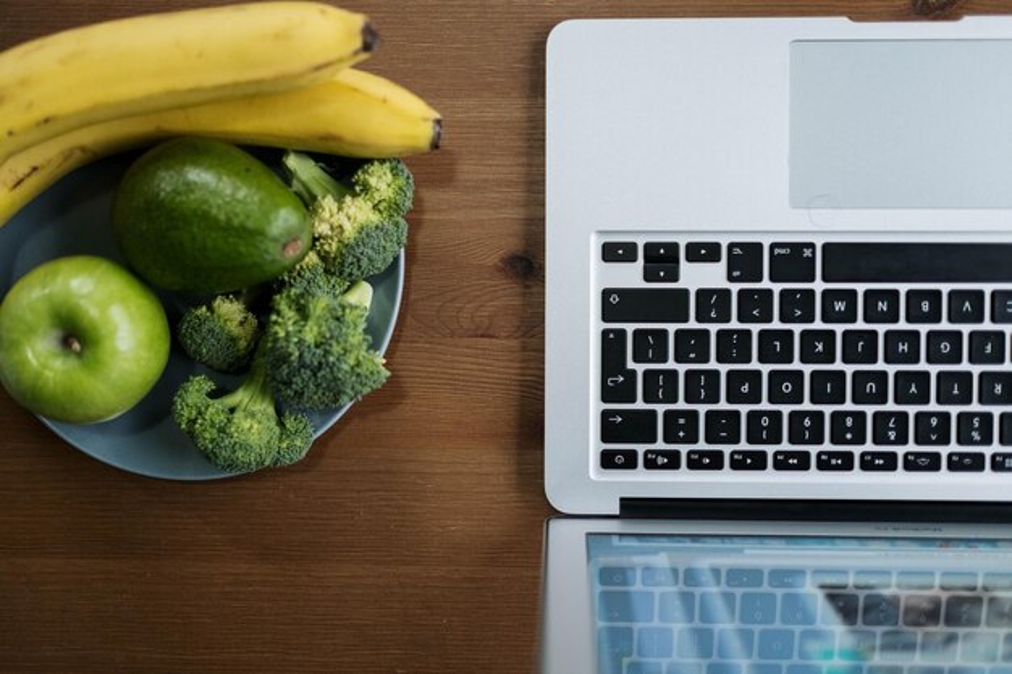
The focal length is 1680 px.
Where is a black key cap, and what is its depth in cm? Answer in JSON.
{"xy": [645, 306], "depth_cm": 76.7}
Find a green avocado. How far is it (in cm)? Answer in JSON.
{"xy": [207, 219], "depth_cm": 71.5}
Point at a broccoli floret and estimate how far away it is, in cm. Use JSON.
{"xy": [241, 424], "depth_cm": 74.8}
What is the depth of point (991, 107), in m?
0.77
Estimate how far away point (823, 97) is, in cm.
76.8
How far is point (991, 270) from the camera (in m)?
0.76
